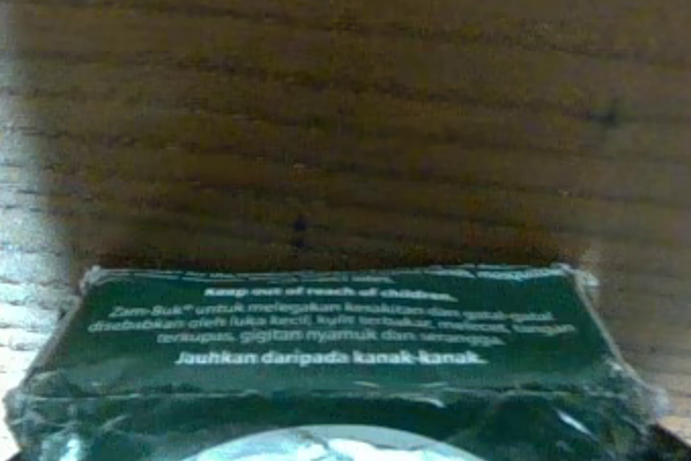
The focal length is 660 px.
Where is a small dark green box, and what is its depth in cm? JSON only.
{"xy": [325, 406], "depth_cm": 6.2}
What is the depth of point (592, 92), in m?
0.074
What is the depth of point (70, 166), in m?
0.078
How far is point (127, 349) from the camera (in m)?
0.069
